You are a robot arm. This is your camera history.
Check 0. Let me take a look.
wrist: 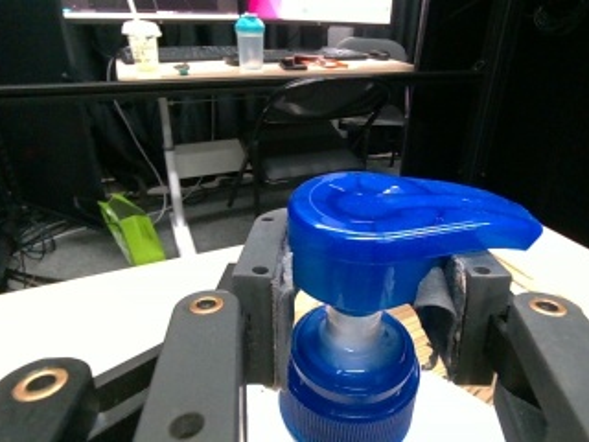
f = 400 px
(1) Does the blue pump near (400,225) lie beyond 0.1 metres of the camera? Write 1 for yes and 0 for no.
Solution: 0
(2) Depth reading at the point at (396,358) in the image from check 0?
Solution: Somewhere near 0.10 metres.
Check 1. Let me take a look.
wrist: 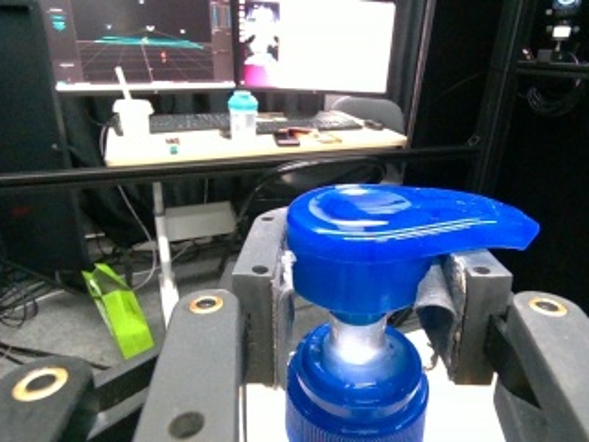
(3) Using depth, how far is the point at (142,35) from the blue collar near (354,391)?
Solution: Best guess: 1.50 metres.
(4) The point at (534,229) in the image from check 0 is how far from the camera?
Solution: I'd say 0.09 metres.
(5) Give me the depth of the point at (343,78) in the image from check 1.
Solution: Its depth is about 1.57 metres.
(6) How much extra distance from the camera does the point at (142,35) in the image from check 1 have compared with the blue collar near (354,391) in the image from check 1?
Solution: 1.25 metres.
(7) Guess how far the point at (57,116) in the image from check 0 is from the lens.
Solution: The camera is 1.43 metres from the point at (57,116) in the image from check 0.
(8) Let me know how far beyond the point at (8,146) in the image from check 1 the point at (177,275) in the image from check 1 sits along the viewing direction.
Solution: 0.45 metres behind.
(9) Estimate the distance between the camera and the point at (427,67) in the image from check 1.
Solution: Somewhere near 1.22 metres.
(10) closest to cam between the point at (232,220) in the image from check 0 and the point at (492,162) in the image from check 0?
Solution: The closer one is the point at (492,162) in the image from check 0.
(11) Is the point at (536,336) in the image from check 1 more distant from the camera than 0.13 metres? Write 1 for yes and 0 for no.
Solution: 0
